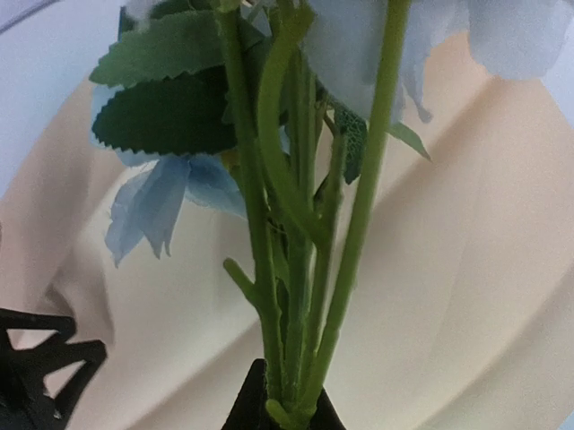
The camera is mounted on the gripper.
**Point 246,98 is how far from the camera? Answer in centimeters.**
6.2 centimeters from the camera.

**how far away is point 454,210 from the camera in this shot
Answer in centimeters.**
Roughly 17.4 centimeters from the viewpoint.

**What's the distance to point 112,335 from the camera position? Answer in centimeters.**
Point 112,335 sits about 19.8 centimeters away.

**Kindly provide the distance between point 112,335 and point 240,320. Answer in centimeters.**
roughly 10.6 centimeters

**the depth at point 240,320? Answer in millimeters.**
Somewhere near 186 millimeters.

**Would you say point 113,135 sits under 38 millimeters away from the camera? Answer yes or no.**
No

